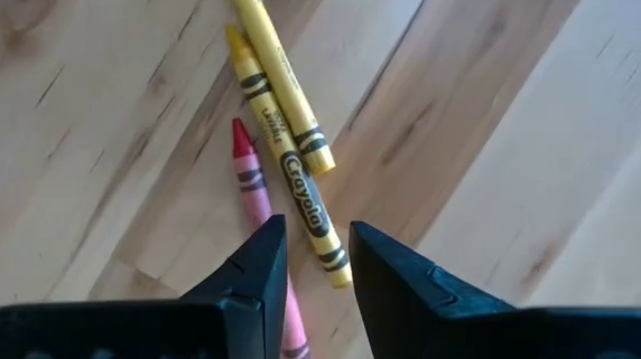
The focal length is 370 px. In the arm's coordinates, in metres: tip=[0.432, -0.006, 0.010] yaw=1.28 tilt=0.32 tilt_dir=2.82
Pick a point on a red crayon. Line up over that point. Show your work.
Red crayon: at (253, 182)
Going straight down, the gripper lands at: (324, 227)
Gap right in the image ≈ -0.023 m
Gap up in the image ≈ 0.015 m
Image right, in the arm's axes = (cos(yaw), sin(yaw)) = (cos(1.28), sin(1.28)) = (0.287, 0.958)
Image up, in the arm's axes = (-sin(yaw), cos(yaw)) = (-0.958, 0.287)
Move = gap right × image right + gap up × image up = -0.023 × (0.287, 0.958) + 0.015 × (-0.958, 0.287) = (-0.021, -0.018) m
Target = tip + move = (0.432, -0.006) + (-0.021, -0.018) = (0.411, -0.024) m
Distance to move = √((-0.021)² + (-0.018)²) = 0.028 m
Lined up before moving (within 0.02 m)? 0.028 ≥ 0.02, so no
